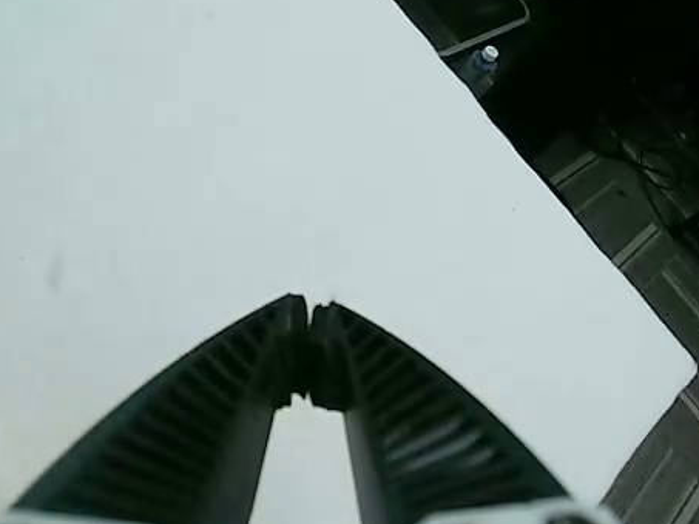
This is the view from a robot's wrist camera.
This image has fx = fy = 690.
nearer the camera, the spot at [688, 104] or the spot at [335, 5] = The spot at [335, 5]
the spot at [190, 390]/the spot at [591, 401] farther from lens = The spot at [591, 401]
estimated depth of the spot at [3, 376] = 12 in
